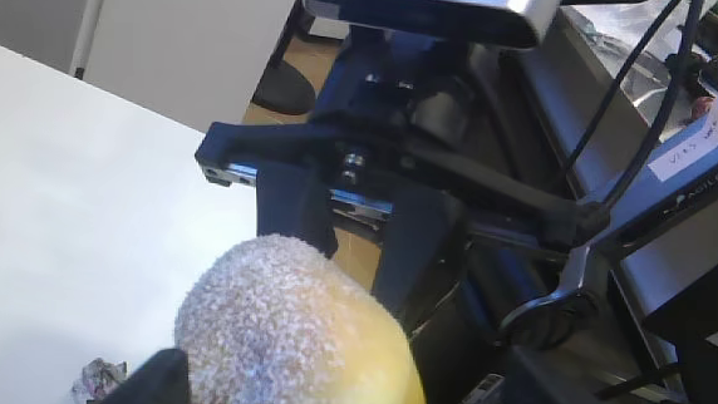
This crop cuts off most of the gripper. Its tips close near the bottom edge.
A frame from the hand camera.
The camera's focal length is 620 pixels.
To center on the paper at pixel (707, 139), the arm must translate right.
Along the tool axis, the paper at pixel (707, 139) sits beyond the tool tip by 29cm.
